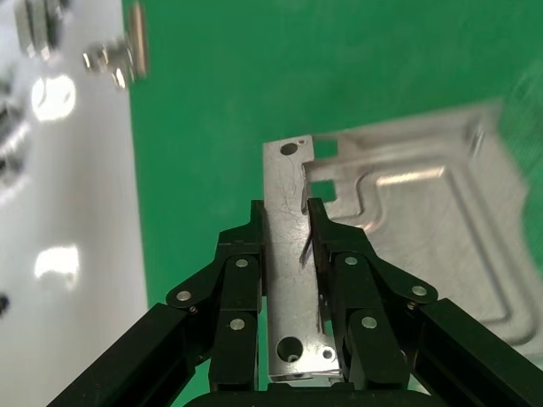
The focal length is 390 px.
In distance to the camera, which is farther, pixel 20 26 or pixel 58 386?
pixel 20 26

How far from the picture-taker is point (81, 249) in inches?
16.62

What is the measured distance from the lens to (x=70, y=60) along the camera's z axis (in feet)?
1.702

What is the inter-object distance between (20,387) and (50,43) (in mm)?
448

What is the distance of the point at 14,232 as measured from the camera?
47.9 centimetres

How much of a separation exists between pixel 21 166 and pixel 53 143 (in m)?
0.063

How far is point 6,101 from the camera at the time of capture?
1.829ft

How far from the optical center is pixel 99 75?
1.588 ft

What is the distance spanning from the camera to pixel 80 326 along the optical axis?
396 millimetres

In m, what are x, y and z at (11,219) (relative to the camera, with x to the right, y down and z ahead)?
(-0.337, 0.021, 0.487)

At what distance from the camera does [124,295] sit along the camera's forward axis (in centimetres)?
38.0

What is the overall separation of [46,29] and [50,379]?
0.461 m

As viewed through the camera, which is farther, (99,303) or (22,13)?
(22,13)

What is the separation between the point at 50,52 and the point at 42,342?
396mm

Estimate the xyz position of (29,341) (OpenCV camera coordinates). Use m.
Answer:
(-0.273, 0.156, 0.422)

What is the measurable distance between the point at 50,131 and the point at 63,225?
14.1cm

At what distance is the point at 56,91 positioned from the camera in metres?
0.514

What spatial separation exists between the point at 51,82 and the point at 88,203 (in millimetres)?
214

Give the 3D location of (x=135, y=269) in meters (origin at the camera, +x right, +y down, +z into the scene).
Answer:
(-0.137, 0.066, 0.383)

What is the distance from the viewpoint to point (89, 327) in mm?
391

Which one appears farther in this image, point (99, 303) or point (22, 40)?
point (22, 40)
